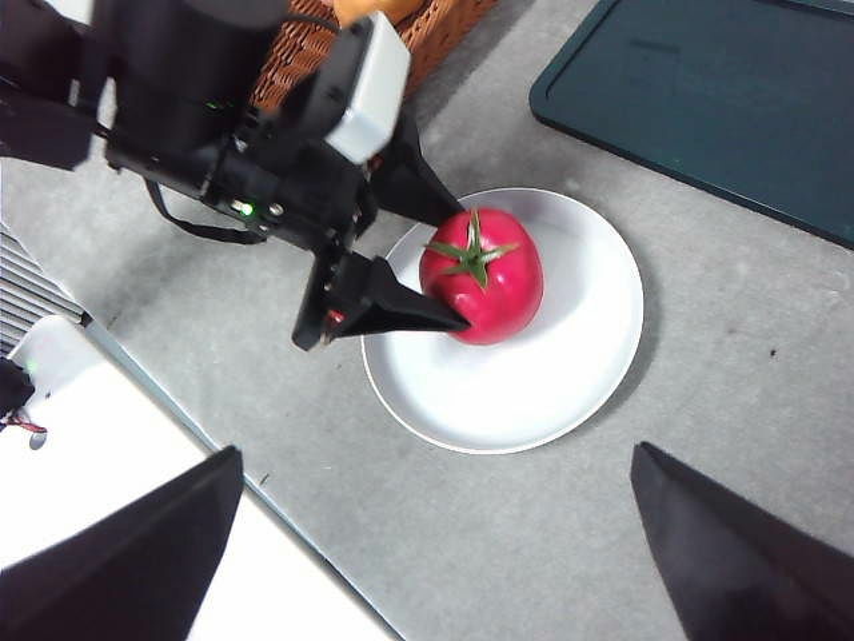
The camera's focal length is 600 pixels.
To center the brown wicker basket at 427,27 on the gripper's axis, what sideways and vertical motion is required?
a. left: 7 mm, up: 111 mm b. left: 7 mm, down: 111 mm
a. left: 7 mm, up: 111 mm
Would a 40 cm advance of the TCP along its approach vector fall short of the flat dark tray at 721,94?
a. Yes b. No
b. No
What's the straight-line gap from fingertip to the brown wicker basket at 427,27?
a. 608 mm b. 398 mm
b. 398 mm
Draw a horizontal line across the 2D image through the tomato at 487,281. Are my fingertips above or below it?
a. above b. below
b. below
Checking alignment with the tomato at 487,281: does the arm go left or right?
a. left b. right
b. right
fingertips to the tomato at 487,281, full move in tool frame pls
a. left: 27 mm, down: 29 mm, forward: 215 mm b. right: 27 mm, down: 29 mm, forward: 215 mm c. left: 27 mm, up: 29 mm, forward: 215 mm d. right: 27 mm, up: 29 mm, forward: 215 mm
b. right: 27 mm, down: 29 mm, forward: 215 mm
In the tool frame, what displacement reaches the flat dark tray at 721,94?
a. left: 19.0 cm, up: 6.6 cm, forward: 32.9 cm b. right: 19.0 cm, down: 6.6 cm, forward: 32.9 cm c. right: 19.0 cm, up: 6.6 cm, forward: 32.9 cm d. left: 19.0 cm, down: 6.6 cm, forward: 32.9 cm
c. right: 19.0 cm, up: 6.6 cm, forward: 32.9 cm
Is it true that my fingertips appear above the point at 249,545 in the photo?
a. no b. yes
b. yes
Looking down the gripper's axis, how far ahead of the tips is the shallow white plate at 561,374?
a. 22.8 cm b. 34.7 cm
a. 22.8 cm
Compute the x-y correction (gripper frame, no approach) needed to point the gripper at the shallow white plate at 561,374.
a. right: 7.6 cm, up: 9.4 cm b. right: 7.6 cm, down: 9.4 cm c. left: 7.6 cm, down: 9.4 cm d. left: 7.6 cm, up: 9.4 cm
b. right: 7.6 cm, down: 9.4 cm
